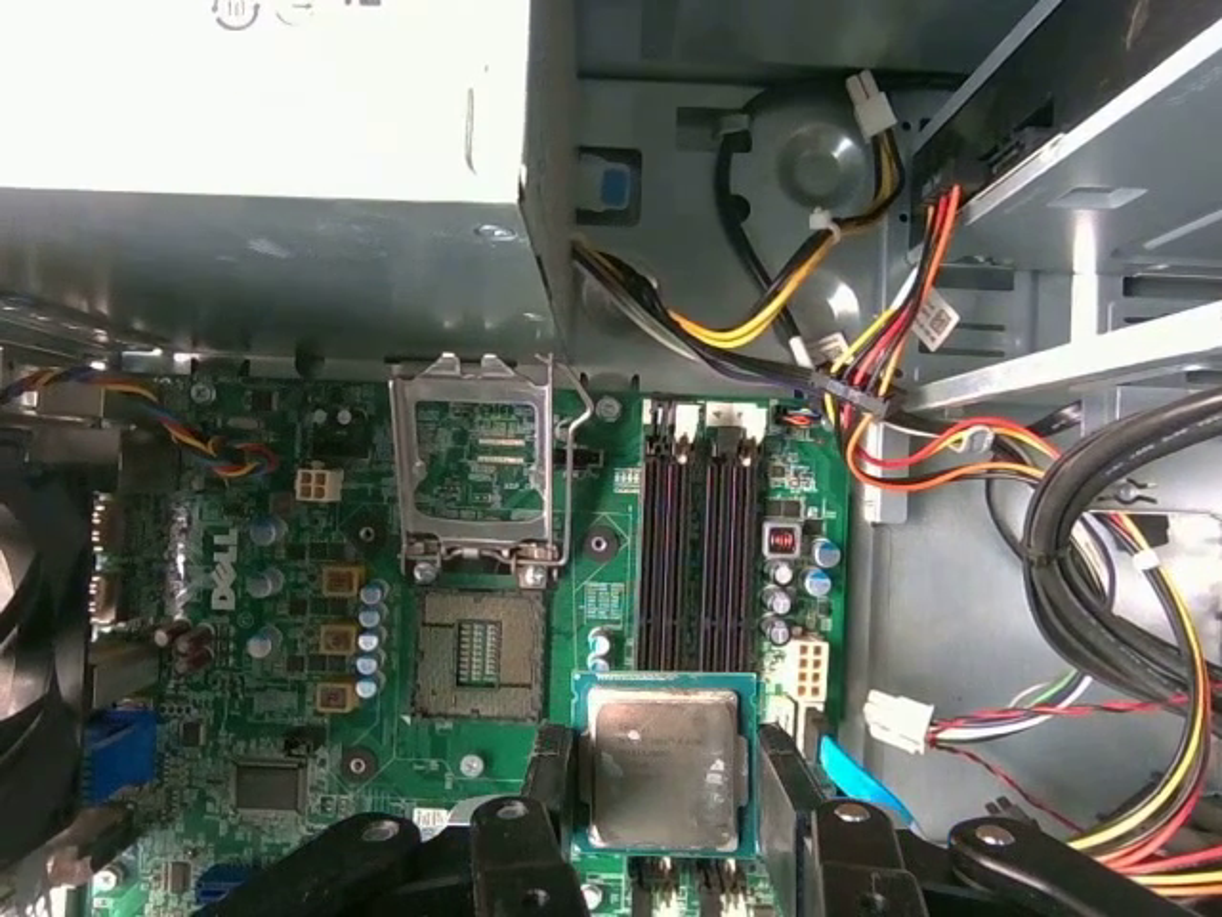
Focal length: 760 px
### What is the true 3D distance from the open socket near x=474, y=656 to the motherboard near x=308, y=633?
2.1 inches

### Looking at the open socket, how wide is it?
1.6 inches

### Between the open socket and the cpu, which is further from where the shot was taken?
the open socket

